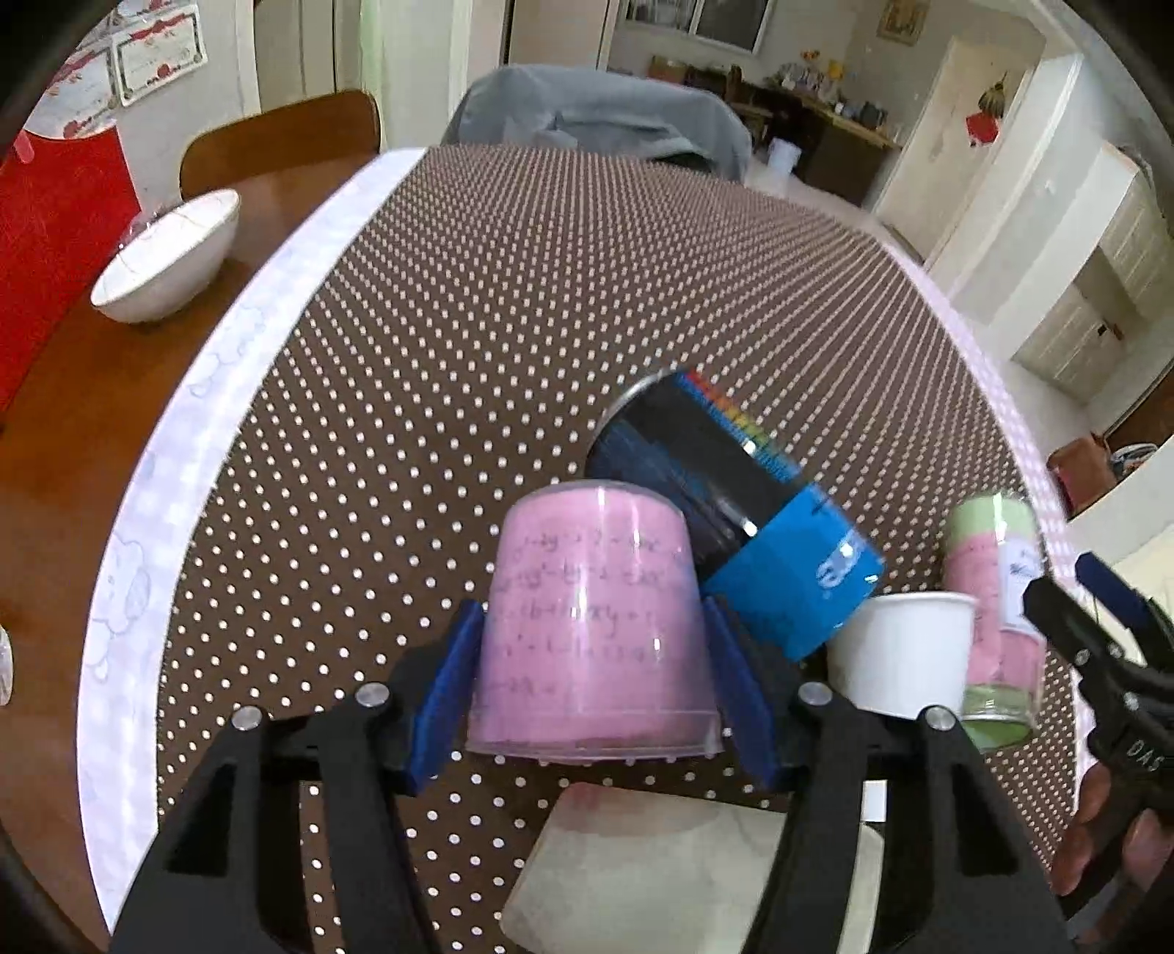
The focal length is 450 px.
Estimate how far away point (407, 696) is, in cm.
7.3
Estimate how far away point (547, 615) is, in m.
0.097
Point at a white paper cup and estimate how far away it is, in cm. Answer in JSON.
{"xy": [899, 657], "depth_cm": 12.4}
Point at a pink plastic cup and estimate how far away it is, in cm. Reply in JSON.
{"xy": [593, 647], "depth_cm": 9.2}
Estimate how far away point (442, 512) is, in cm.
18.6
